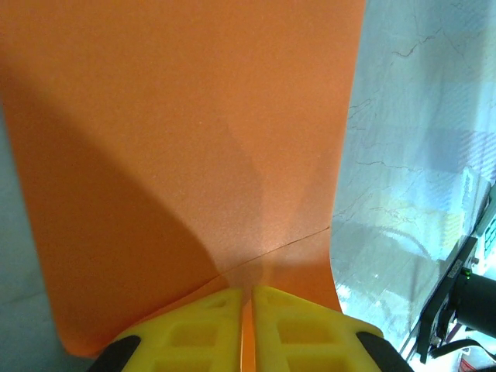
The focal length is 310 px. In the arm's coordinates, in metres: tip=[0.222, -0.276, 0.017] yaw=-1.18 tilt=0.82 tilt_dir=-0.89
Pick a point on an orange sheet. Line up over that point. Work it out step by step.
Orange sheet: pixel (176, 127)
Where the gripper would land: (239, 298)
Error right in the picture ≈ -0.020 m
Error up in the picture ≈ 0.054 m
Picture right, in the arm's axes = (cos(yaw), sin(yaw)) = (cos(-1.18), sin(-1.18)) = (0.381, -0.925)
Picture up, in the arm's axes = (-sin(yaw), cos(yaw)) = (0.925, 0.381)
Move = error right · picture right + error up · picture up = -0.020 · (0.381, -0.925) + 0.054 · (0.925, 0.381) = (0.042, 0.039) m
Target = tip + move = (0.222, -0.276) + (0.042, 0.039) = (0.264, -0.237) m
Distance to move = √(0.042² + 0.039²) = 0.057 m
Lined up already (within 0.02 m)? 0.057 ≥ 0.02, so no
